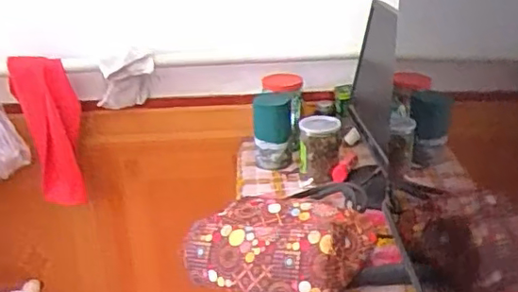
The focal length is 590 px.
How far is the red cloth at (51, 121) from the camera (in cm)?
129.2
